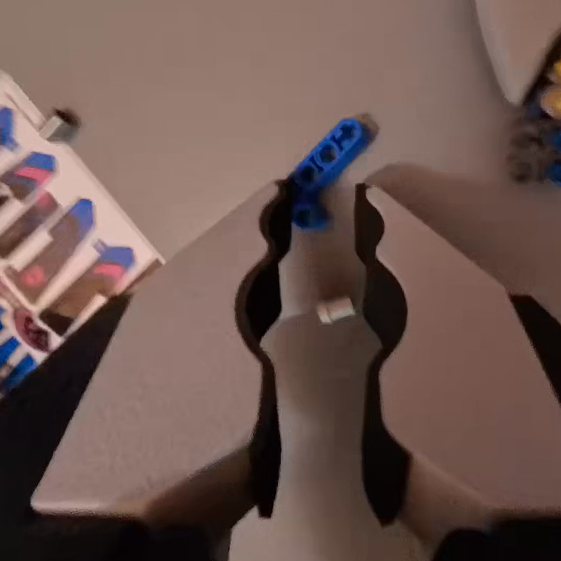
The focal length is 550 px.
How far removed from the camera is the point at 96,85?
0.546ft

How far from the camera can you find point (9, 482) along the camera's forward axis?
0.071 metres

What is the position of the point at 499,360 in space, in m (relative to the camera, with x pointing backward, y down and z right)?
(-0.082, 0.012, 0.034)

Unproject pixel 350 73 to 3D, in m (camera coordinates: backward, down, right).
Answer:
(-0.150, -0.059, 0.020)

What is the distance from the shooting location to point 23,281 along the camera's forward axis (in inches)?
7.17

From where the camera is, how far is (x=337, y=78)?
0.151 m

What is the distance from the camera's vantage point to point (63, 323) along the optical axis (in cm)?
18.1

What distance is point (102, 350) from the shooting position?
0.088 metres

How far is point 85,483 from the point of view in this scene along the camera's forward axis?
70 mm

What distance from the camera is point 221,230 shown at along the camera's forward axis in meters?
0.115

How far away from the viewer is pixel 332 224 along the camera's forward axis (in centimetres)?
15.8

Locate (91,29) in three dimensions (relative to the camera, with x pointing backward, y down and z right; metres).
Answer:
(-0.164, -0.075, -0.055)
